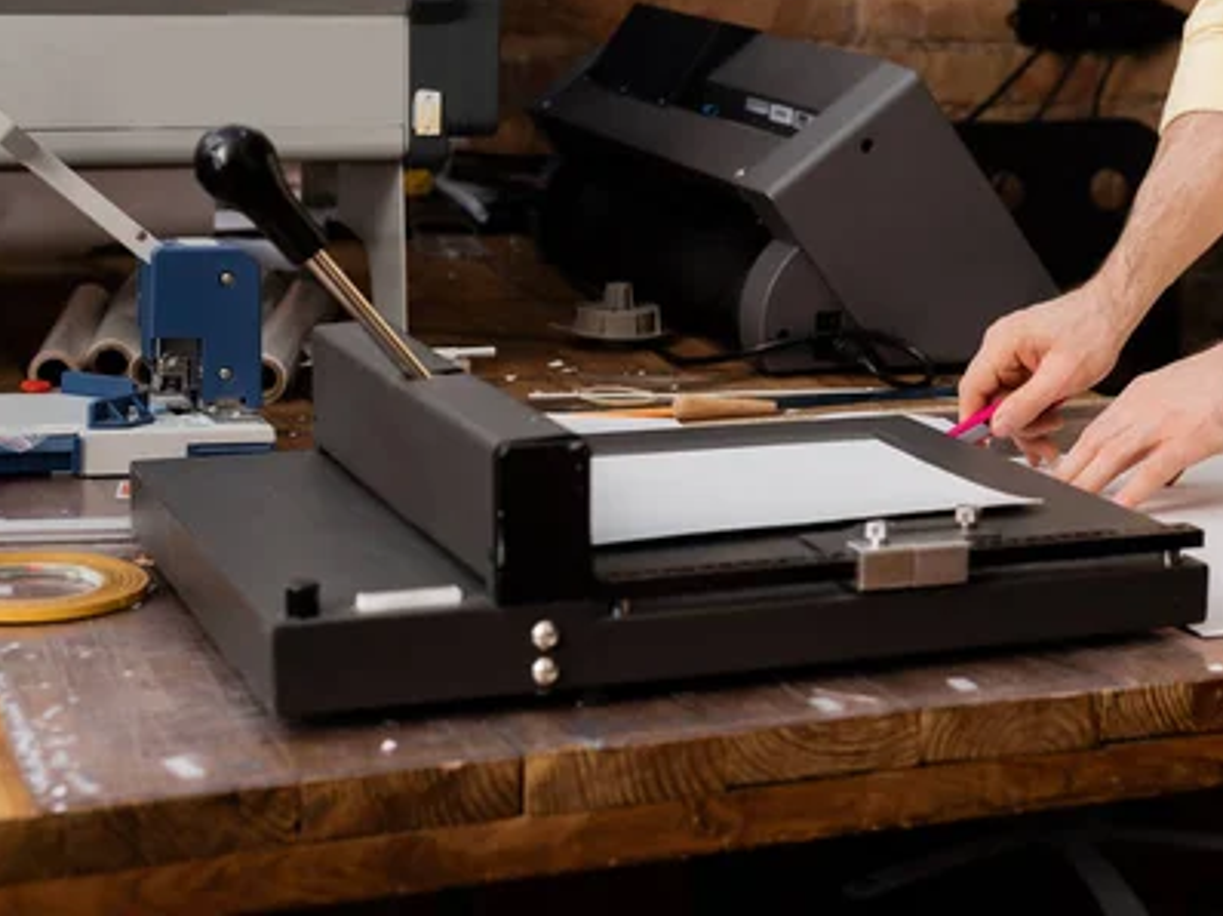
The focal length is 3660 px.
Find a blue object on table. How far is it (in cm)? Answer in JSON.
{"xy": [204, 321], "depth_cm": 242.4}
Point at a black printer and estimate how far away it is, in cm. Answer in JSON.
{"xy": [772, 192], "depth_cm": 283.3}
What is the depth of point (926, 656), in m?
2.01
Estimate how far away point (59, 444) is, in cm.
235.8
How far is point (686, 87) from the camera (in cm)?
318.3
